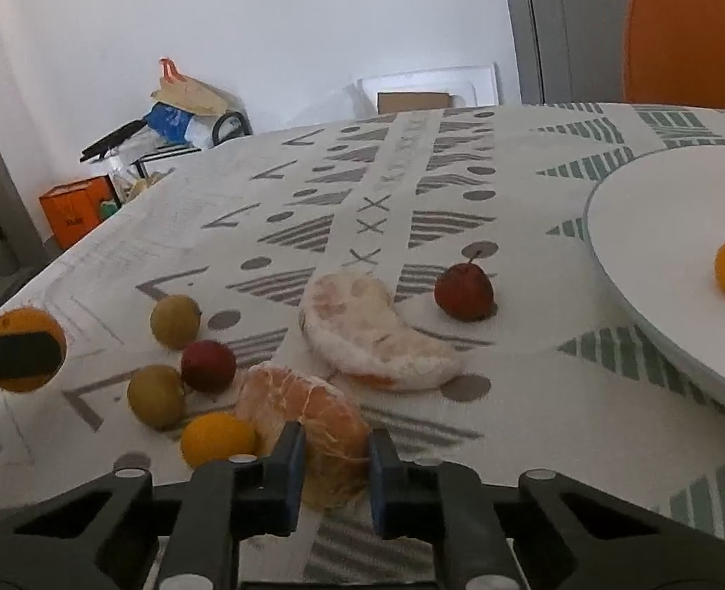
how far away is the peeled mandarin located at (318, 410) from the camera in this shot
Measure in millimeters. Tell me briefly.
Looks like 132 millimetres.
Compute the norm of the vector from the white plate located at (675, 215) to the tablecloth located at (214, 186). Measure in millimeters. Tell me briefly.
That's roughly 369 millimetres.
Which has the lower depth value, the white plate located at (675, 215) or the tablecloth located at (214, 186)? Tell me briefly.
It looks like the white plate is nearer.
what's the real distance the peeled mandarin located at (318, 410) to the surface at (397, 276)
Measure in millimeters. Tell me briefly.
Best guess: 139 millimetres.
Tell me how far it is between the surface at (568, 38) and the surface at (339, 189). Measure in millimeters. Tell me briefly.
About 1411 millimetres, straight-line.
